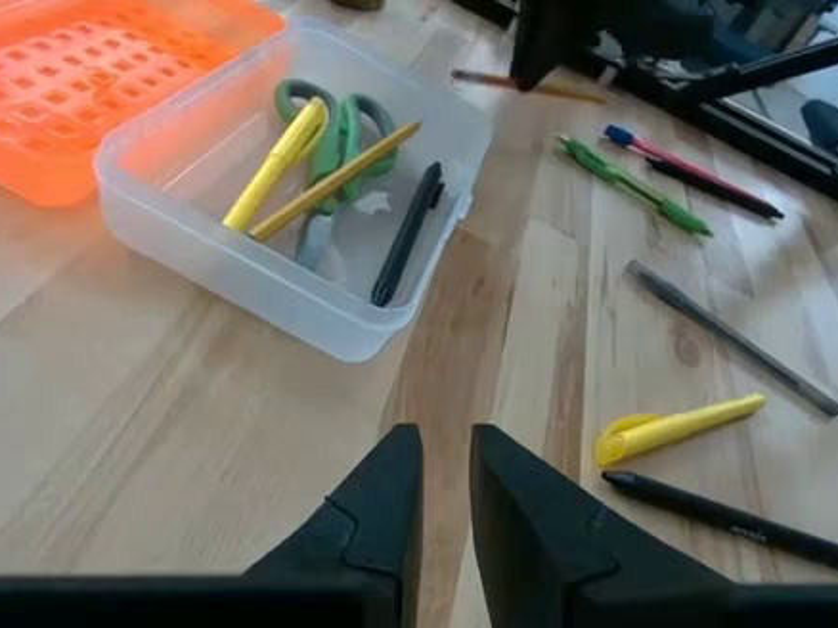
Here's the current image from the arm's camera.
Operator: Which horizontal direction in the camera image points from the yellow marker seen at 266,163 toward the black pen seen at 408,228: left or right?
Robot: right
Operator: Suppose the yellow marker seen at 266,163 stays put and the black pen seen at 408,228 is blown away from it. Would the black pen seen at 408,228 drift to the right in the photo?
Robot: yes
